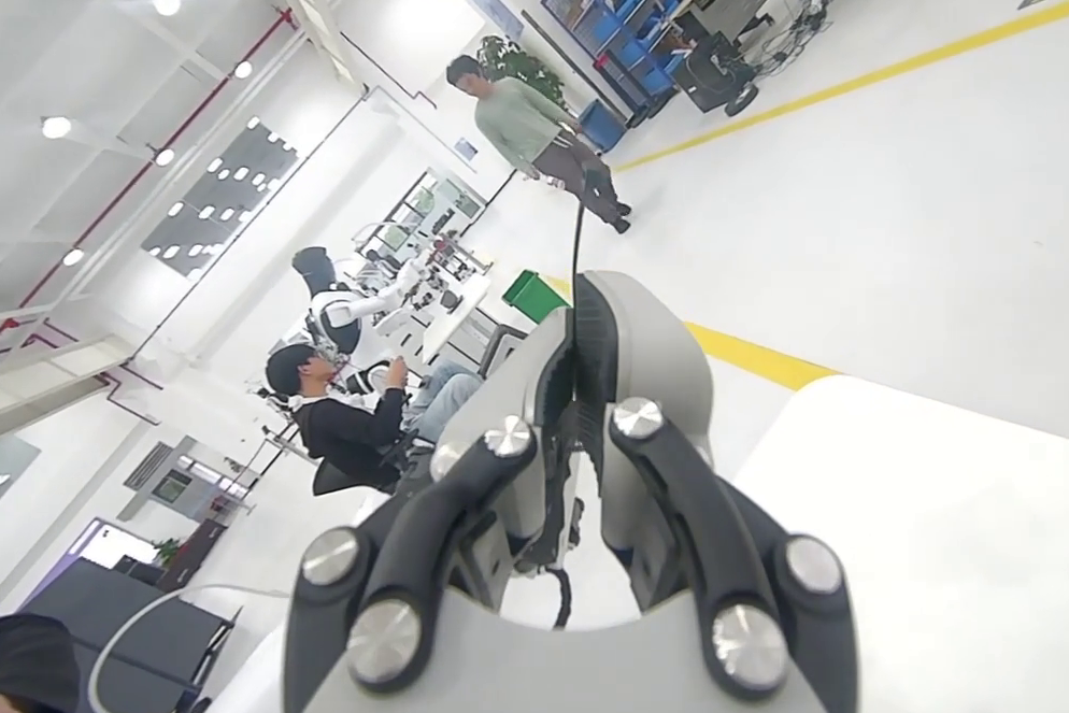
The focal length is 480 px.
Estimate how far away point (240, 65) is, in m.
6.095
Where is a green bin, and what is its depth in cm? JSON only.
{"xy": [527, 294], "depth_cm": 263.7}
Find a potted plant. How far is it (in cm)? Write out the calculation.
Pixel: (503, 57)
Opposite edges: (477, 50), (562, 84)
Apparent span = √((562 − 477)² + (84 − 50)²) = 92 px
Physical span ≈ 99.2 cm
Distance = focal length × physical span ÷ apparent span = 480 × 99.2 ÷ 92 = 517.6 cm
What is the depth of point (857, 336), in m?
1.346
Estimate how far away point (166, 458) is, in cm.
547.9
